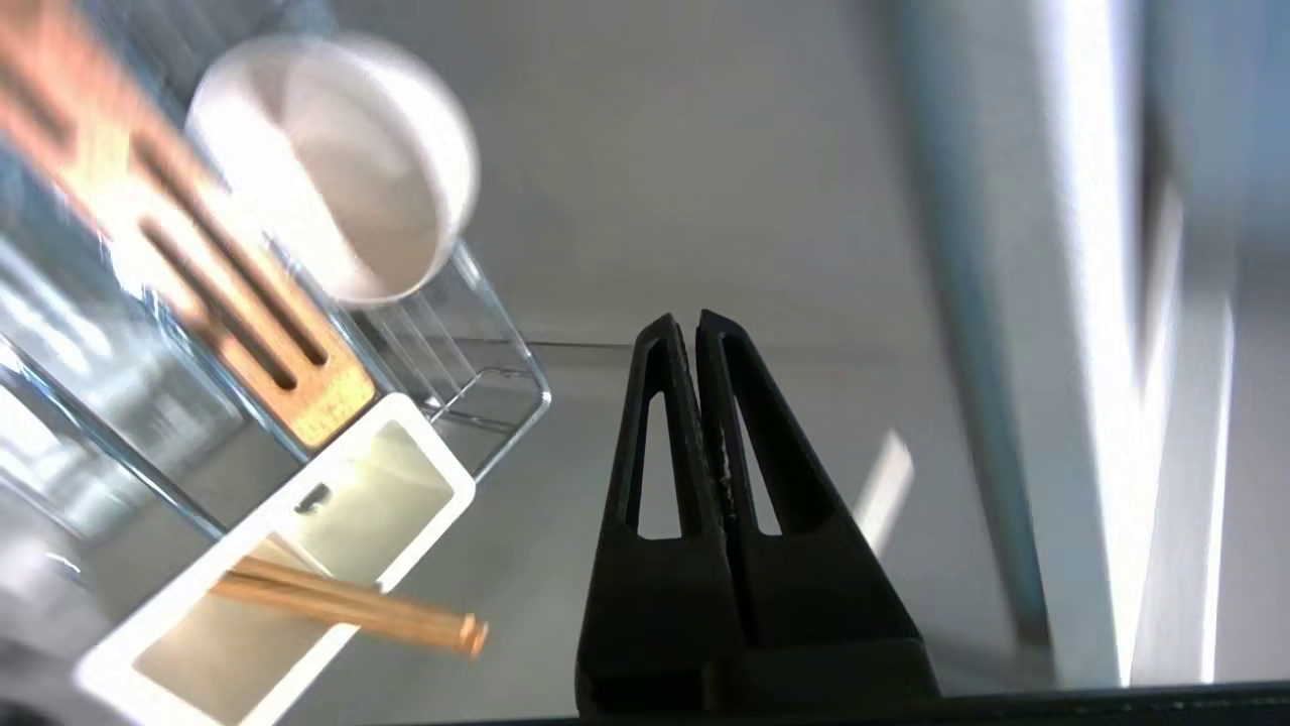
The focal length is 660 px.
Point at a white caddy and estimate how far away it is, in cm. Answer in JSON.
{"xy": [443, 484], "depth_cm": 36.4}
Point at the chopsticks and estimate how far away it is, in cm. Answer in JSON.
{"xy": [353, 605], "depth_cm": 31.6}
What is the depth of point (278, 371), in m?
0.314
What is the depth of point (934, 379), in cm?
37.1
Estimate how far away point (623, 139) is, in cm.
36.2
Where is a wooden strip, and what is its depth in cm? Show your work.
Pixel: (203, 253)
Edge pixels: (116, 260), (214, 178)
Size in the image = sqrt((214 - 116)^2 + (260 - 178)^2) = 128 px
Actual size: about 5.3 cm
Depth = focal length * actual size / size in the image = 660 * 5.3 / 128 = 27.3 cm
